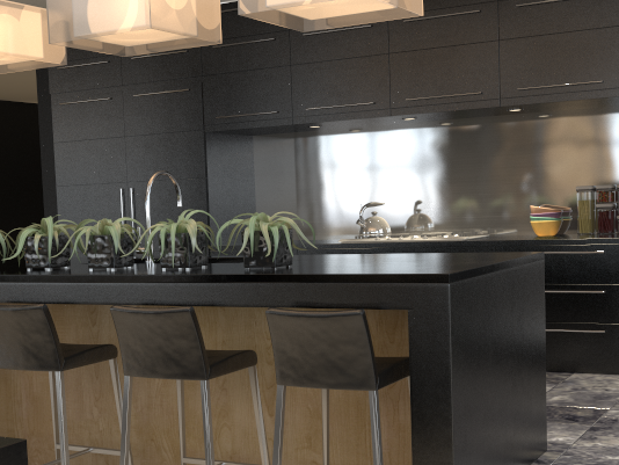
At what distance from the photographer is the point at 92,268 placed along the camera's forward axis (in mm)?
4290

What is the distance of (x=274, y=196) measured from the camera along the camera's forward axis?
7931mm

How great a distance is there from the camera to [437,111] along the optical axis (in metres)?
6.58

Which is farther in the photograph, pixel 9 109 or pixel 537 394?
pixel 9 109

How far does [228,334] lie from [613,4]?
3.20 m

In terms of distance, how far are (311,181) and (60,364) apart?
13.1ft

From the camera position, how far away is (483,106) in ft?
21.2

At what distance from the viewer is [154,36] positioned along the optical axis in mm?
4545

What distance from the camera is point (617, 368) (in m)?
6.16

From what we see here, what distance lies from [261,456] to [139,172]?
398 centimetres

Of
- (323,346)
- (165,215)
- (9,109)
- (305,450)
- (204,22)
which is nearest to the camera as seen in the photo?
(323,346)

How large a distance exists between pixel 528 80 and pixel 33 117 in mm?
8294

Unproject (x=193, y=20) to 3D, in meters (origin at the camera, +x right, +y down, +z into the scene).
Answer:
(-0.50, -0.91, 4.44)

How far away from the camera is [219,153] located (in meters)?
7.55

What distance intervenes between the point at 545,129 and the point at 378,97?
1154 millimetres

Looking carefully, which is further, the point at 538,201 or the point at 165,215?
the point at 165,215

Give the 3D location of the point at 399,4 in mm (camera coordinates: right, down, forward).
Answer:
(338, -865, 3991)

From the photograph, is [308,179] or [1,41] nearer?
[1,41]

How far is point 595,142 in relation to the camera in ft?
22.4

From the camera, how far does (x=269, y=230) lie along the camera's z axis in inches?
154

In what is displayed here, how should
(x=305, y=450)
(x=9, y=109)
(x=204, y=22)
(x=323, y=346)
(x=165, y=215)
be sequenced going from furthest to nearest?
(x=9, y=109)
(x=165, y=215)
(x=204, y=22)
(x=305, y=450)
(x=323, y=346)

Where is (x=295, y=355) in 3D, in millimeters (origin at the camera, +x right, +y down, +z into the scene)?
(-50, 423, 3505)

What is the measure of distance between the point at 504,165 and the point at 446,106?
800 millimetres
